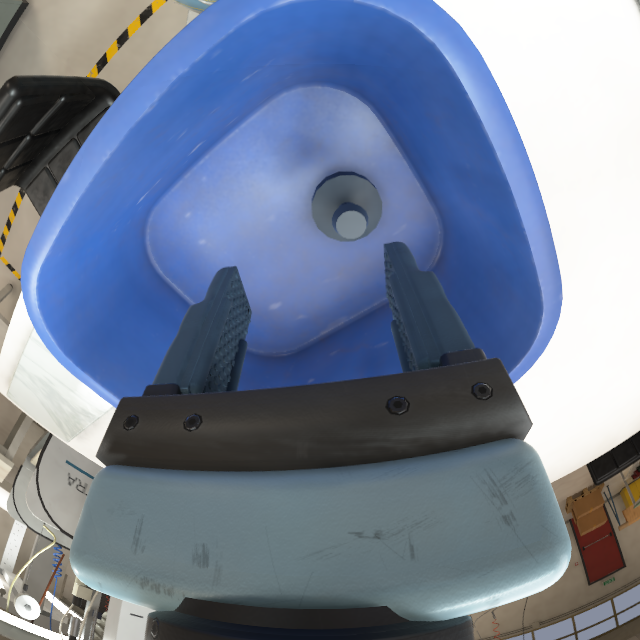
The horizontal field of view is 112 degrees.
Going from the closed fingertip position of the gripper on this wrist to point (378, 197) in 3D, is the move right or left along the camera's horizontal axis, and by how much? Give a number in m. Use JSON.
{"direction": "right", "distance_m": 0.054}

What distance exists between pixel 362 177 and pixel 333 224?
5.6 cm

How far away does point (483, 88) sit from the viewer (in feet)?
0.36

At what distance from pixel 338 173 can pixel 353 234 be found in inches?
2.52

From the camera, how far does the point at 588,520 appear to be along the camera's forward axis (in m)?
3.88

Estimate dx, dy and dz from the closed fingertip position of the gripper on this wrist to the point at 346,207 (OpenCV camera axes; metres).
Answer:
(0.024, -0.068, 0.090)

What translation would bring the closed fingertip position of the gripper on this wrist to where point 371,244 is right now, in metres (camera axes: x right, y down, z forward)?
(0.055, -0.056, 0.165)

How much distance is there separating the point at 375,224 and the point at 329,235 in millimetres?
43

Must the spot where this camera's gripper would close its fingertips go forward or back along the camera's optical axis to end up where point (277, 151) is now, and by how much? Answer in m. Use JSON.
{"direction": "forward", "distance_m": 0.108}

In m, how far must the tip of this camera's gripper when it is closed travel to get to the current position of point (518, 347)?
0.17

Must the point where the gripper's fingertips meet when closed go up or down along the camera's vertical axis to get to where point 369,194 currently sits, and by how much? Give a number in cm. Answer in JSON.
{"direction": "up", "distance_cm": 9.0}

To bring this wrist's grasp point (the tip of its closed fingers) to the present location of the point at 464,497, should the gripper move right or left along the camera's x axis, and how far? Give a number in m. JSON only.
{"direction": "right", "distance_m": 0.026}

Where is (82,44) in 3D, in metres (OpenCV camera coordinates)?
(-1.020, -1.183, 0.767)

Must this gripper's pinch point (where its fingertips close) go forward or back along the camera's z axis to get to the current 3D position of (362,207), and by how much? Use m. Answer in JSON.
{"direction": "forward", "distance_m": 0.119}

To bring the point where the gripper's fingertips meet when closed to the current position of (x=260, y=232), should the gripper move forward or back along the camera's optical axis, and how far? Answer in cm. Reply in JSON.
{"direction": "forward", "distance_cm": 15.6}

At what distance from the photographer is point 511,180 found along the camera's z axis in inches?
5.40

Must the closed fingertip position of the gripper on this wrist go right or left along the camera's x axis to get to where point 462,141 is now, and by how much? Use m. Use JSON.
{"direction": "right", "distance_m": 0.083}

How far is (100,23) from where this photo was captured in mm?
726

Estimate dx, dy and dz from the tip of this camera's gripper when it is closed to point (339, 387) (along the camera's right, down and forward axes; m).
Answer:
(0.007, 0.033, -0.085)

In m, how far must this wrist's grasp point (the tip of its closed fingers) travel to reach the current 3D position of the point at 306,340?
0.24
